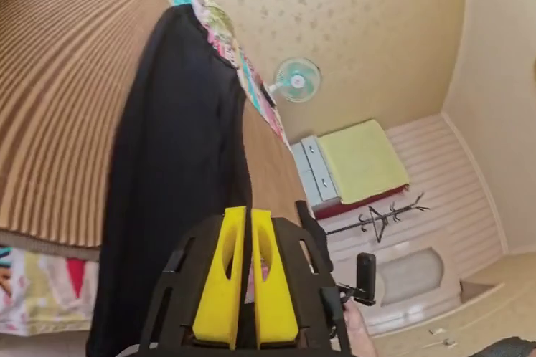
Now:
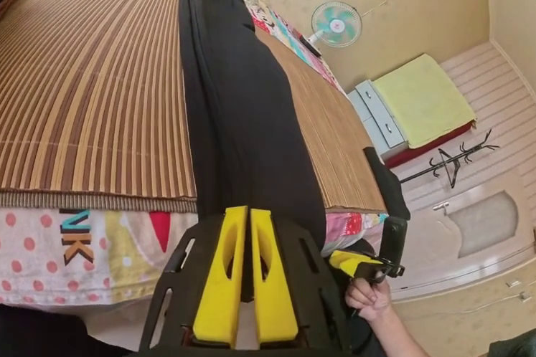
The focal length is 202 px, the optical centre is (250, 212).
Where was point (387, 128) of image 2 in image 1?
[322, 183]
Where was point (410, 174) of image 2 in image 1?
[338, 227]
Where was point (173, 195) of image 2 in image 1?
[90, 244]
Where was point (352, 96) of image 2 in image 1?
[295, 148]
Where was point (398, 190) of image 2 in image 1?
[324, 240]
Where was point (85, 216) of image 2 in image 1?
[7, 253]
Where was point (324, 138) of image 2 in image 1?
[256, 191]
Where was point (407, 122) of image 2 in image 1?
[343, 179]
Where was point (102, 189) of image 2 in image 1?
[24, 229]
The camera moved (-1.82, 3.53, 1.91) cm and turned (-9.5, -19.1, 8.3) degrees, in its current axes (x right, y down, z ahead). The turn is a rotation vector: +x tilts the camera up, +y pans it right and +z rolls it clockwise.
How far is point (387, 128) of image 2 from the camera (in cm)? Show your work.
Match in image 1: (322, 183)
Lens distortion: too large to triangulate
Depth ≈ 183.5 cm
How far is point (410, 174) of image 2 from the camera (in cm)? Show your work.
Match in image 1: (338, 227)
Lens distortion: too large to triangulate
Depth ≈ 202.1 cm
